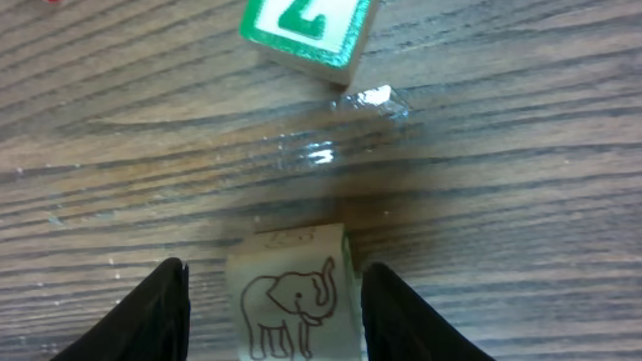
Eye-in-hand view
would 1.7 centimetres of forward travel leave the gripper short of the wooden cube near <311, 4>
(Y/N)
Y
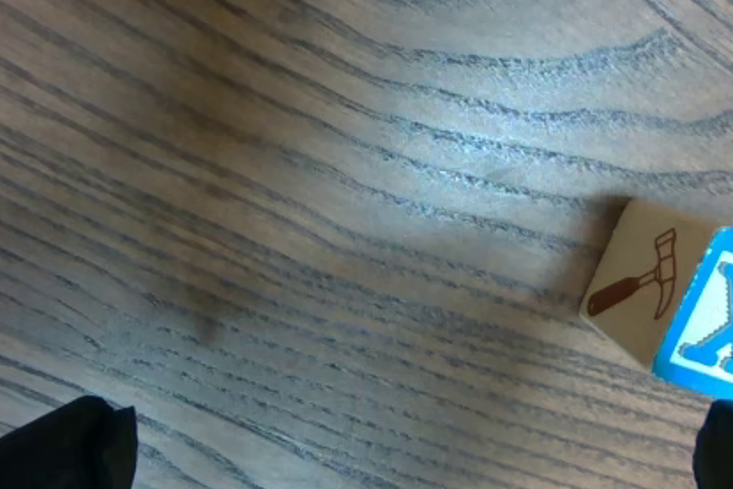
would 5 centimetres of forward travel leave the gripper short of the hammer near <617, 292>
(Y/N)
N
